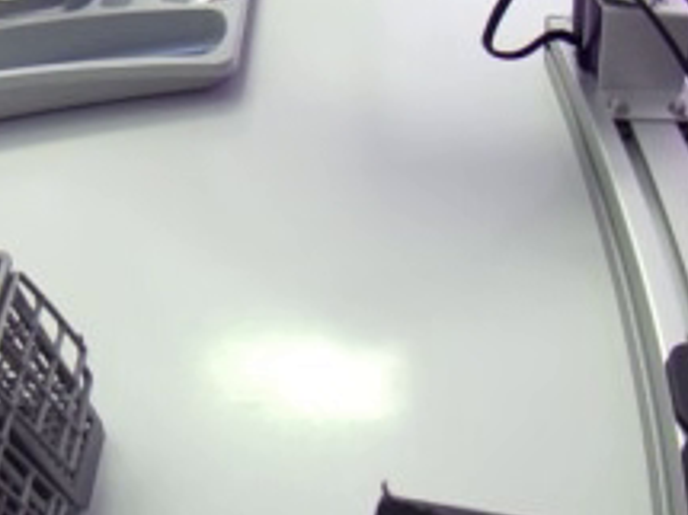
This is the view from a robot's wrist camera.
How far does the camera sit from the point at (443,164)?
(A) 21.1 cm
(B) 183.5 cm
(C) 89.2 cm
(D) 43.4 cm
D
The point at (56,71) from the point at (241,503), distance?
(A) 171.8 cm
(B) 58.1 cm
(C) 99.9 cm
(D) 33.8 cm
D
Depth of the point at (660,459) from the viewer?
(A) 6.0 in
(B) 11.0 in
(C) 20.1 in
B
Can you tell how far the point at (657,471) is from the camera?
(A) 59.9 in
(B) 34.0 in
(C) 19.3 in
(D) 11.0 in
D
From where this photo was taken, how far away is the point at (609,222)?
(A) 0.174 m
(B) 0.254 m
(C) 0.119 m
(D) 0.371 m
D
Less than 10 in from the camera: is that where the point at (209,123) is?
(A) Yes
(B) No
B
